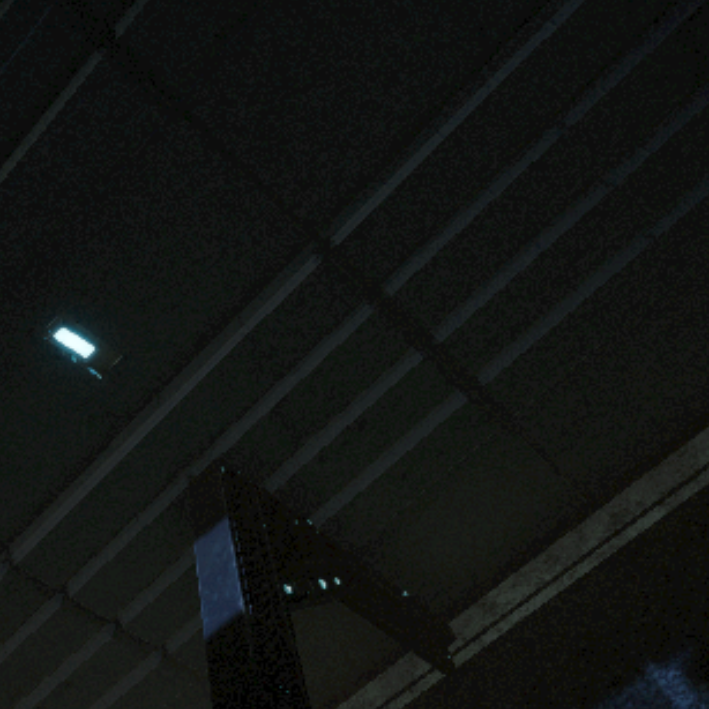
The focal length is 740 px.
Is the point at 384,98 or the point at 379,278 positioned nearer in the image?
the point at 384,98

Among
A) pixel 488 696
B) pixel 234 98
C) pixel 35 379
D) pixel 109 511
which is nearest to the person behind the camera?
pixel 234 98

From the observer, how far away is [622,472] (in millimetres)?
11501

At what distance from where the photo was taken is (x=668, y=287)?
9969 mm

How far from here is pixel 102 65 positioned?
274 inches

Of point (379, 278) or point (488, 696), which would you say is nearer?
point (379, 278)

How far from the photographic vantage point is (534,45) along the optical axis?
8.15m

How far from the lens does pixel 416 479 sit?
1033 centimetres

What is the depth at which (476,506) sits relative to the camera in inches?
438

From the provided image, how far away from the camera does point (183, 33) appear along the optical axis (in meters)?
7.07

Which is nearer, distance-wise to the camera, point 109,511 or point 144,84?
point 144,84

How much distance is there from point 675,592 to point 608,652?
43.7 inches

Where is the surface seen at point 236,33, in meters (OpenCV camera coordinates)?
(-1.23, -3.25, 7.41)

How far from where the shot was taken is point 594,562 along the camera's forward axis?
11.0 m

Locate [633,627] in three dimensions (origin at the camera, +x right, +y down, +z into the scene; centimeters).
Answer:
(338, 343, 1011)

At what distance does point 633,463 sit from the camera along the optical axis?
37.6 ft

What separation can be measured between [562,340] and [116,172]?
19.1 feet

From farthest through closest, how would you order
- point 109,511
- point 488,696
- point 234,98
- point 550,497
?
point 550,497
point 488,696
point 109,511
point 234,98

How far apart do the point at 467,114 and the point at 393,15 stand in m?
1.29

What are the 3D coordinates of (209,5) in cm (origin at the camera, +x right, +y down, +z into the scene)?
(-143, -337, 703)

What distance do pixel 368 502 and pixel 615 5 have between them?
21.0ft

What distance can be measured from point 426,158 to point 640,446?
18.3ft

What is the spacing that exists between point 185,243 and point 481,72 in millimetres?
3708
